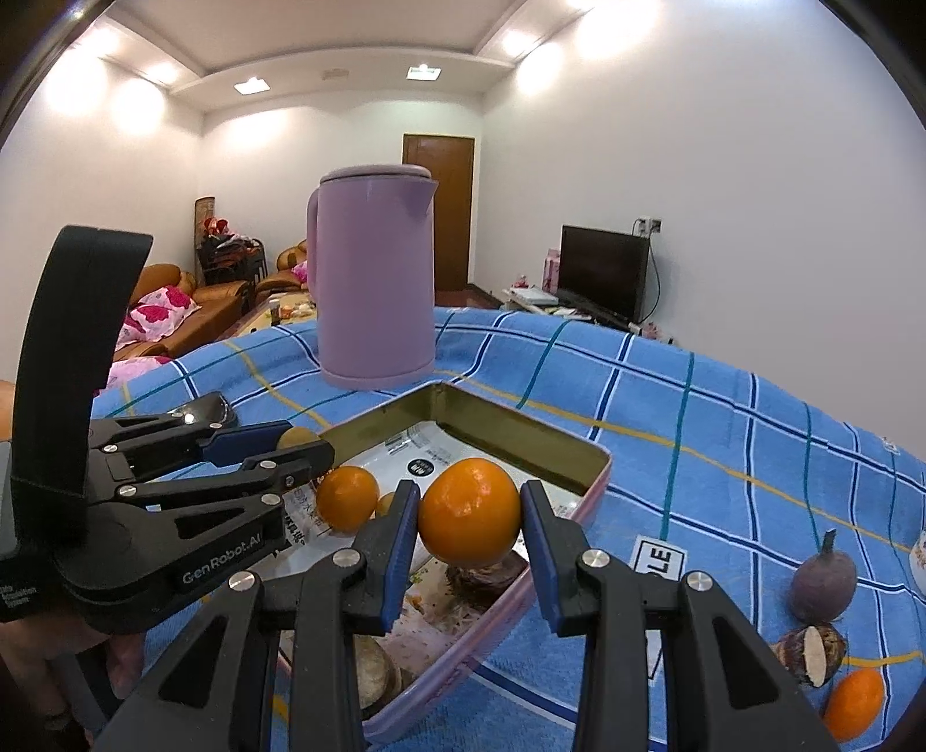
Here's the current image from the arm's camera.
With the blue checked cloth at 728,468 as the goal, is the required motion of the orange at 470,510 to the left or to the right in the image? right
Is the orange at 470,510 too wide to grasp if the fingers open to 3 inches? no
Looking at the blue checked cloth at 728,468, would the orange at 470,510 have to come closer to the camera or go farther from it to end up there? farther
